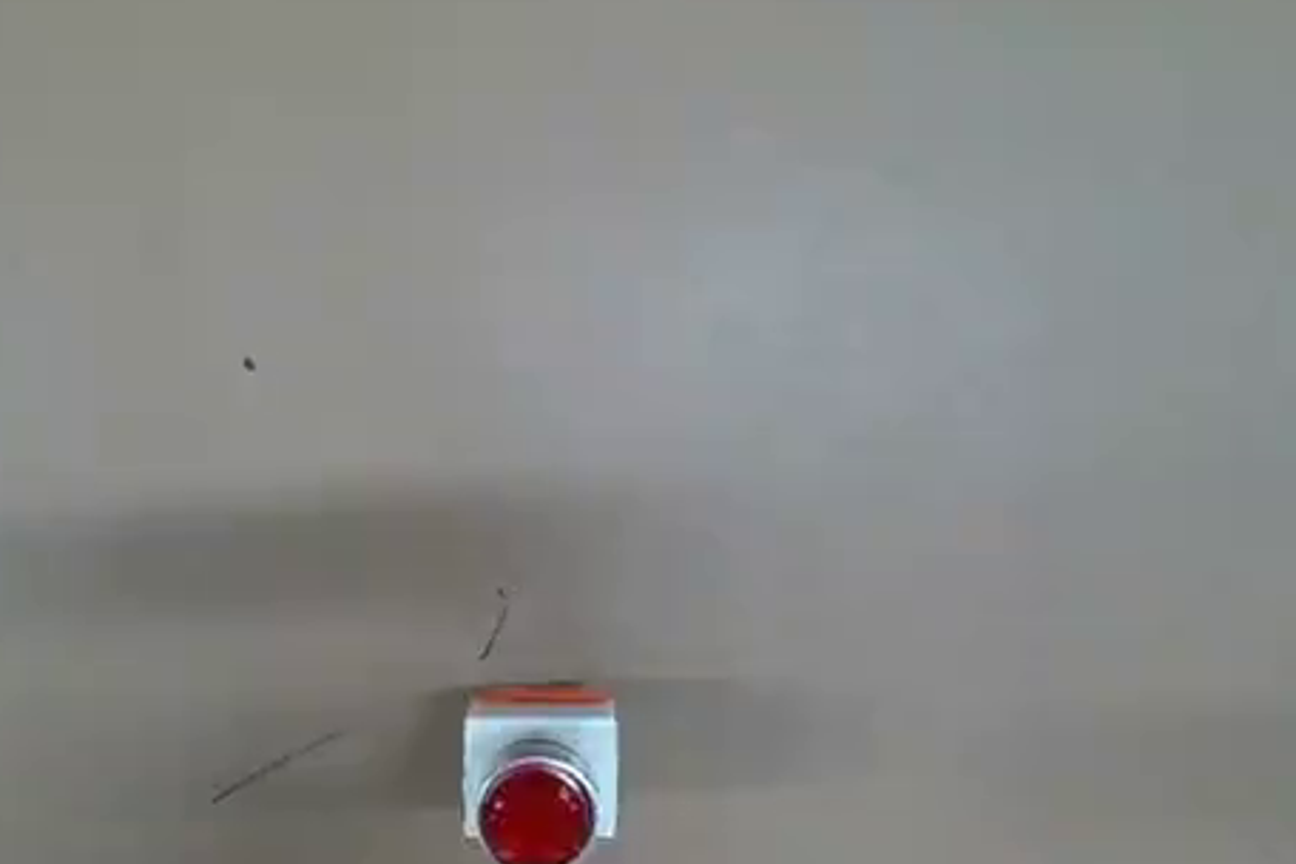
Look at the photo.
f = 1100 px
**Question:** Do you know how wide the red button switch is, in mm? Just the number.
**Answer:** 25

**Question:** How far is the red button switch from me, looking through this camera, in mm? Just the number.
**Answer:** 236

